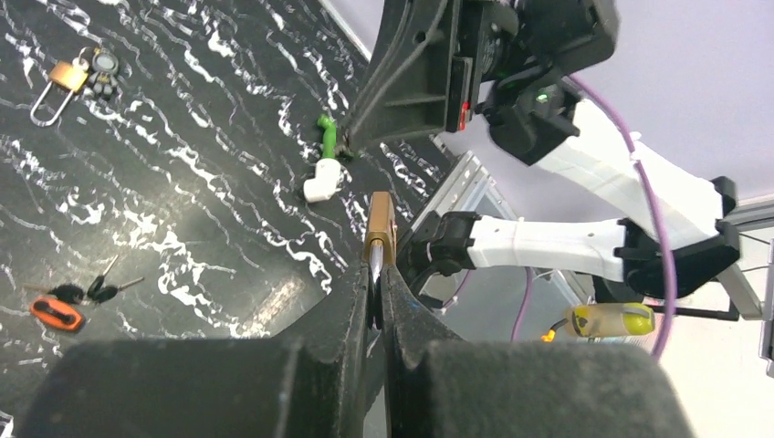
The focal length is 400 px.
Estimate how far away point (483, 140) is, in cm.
82.1
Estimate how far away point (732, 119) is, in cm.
56.2
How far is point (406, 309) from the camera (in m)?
0.095
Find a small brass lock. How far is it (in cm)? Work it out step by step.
Pixel: (68, 77)
Edge pixels: (36, 124), (74, 66)
Span in pixels = √((74 − 36)² + (124 − 66)²) = 69 px
Physical span ≈ 8.1 cm
Depth = focal length × physical span / span in pixels = 400 × 8.1 / 69 = 47.0 cm
